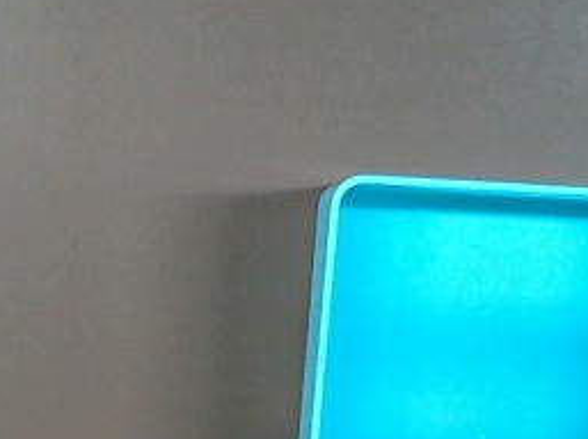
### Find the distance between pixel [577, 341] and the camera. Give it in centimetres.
Roughly 52.6 centimetres from the viewpoint.

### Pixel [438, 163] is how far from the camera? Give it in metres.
0.507 metres from the camera.

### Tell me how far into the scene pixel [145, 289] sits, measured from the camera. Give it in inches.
Around 19.4 inches.

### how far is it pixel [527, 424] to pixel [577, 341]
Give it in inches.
2.2 inches

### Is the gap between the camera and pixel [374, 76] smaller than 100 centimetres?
Yep

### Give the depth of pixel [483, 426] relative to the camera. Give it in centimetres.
It's roughly 52.4 centimetres from the lens.

